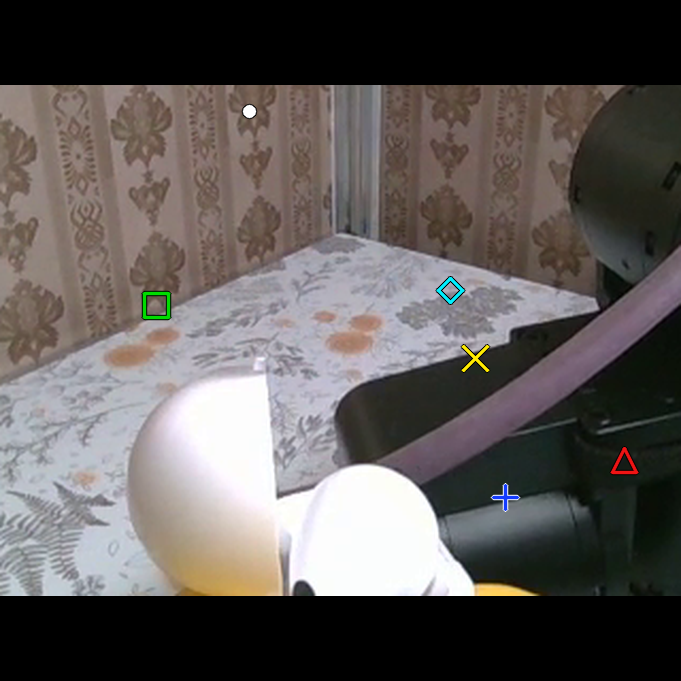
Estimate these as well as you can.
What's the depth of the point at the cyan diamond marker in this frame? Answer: 79.7 centimeters
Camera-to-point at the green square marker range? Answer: 80.3 centimeters
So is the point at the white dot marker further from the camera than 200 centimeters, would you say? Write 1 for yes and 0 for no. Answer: 0
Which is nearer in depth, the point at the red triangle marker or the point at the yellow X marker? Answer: the point at the red triangle marker
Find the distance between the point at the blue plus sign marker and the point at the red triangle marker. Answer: 2.7 centimeters
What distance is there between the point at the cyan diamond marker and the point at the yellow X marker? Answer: 59.7 centimeters
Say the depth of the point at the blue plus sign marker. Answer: 18.6 centimeters
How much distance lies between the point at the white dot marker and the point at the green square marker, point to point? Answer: 21.7 centimeters
